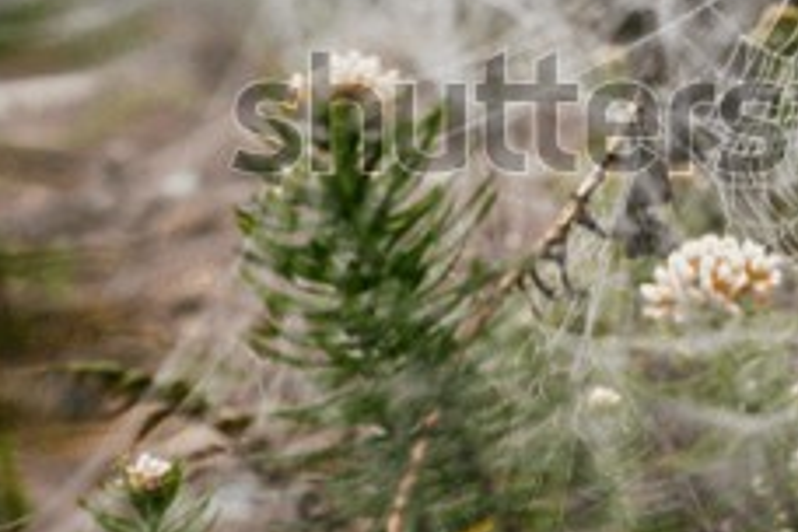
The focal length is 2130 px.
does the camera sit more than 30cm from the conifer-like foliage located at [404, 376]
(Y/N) Y
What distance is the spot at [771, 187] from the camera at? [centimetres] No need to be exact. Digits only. 70
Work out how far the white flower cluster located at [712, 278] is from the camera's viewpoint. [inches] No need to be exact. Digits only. 21
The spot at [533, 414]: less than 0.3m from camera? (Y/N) N
